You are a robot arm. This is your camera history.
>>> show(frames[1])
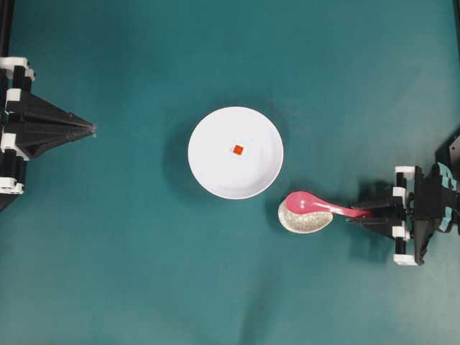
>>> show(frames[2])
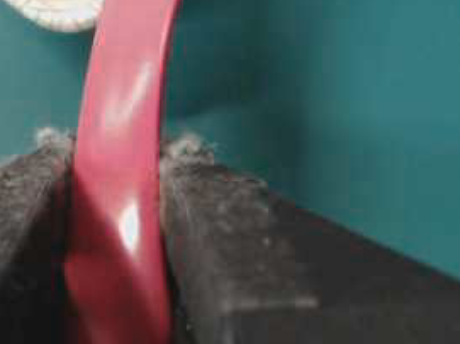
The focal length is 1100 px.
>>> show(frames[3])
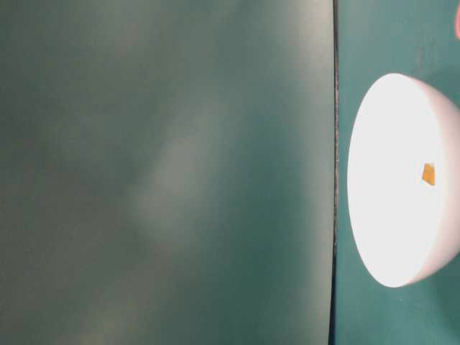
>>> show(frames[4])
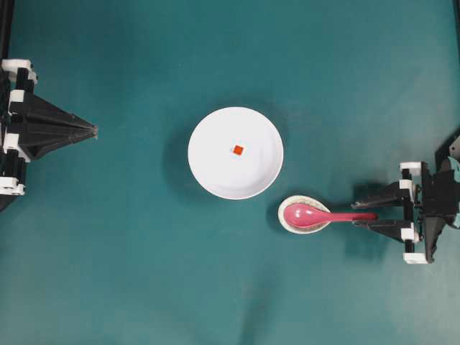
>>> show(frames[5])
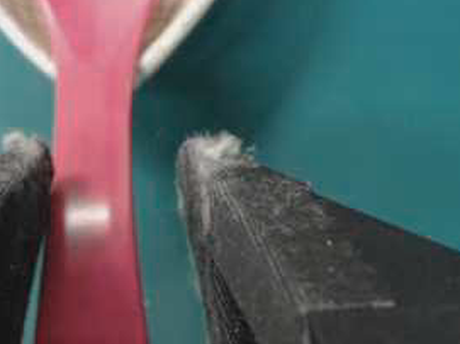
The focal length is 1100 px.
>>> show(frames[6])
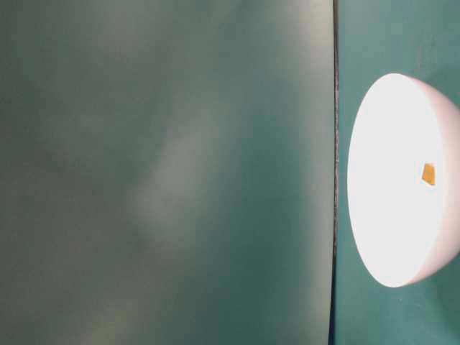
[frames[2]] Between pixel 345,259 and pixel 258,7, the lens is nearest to pixel 345,259.
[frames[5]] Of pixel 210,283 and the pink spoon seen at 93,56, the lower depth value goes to pixel 210,283.
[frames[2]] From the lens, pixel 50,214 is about 0.12 meters away.
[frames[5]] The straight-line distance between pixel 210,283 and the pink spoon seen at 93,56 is 0.06 meters.
